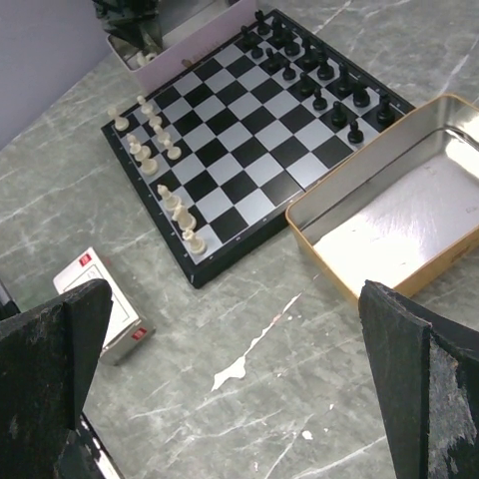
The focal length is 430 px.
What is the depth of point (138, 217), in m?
0.494
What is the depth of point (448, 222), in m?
0.378
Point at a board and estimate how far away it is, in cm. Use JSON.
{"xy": [261, 144], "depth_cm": 46.6}
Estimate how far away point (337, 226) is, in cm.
40.7
